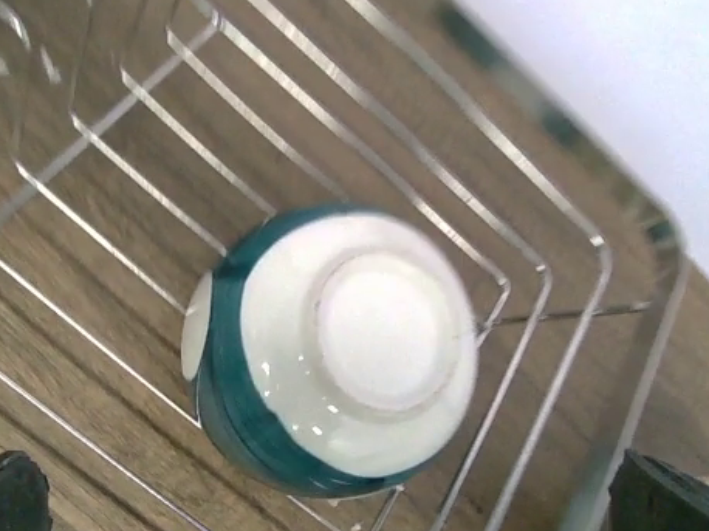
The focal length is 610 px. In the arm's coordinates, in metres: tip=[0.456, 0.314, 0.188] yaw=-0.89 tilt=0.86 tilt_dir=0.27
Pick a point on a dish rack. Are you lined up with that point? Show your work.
Dish rack: pixel (110, 25)
Spot straight below the gripper: (151, 482)
Error right in the picture ≈ -0.040 m
Error up in the picture ≈ 0.208 m
Picture right, in the arm's axes = (cos(yaw), sin(yaw)) = (cos(-0.89), sin(-0.89)) = (0.629, -0.777)
Picture up, in the arm's axes = (-sin(yaw), cos(yaw)) = (0.777, 0.629)
Move = error right · picture right + error up · picture up = -0.040 · (0.629, -0.777) + 0.208 · (0.777, 0.629) = (0.136, 0.162) m
Target = tip + move = (0.456, 0.314) + (0.136, 0.162) = (0.592, 0.476) m
Distance to move = √(0.136² + 0.162²) = 0.212 m
Lined up (within 0.02 m)? 0.212 ≥ 0.02, so no
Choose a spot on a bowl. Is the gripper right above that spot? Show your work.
Bowl: pixel (330, 333)
Spot straight below the gripper: (151, 482)
Error right in the picture ≈ 0.037 m
Error up in the picture ≈ 0.046 m
Picture right, in the arm's axes = (cos(yaw), sin(yaw)) = (cos(-0.89), sin(-0.89)) = (0.629, -0.777)
Picture up, in the arm's axes = (-sin(yaw), cos(yaw)) = (0.777, 0.629)
Move = error right · picture right + error up · picture up = 0.037 · (0.629, -0.777) + 0.046 · (0.777, 0.629) = (0.059, 0.000) m
Target = tip + move = (0.456, 0.314) + (0.059, 0.000) = (0.515, 0.314) m
Distance to move = √(0.059² + 0.000²) = 0.059 m
Lined up (within 0.02 m)? 0.059 ≥ 0.02, so no
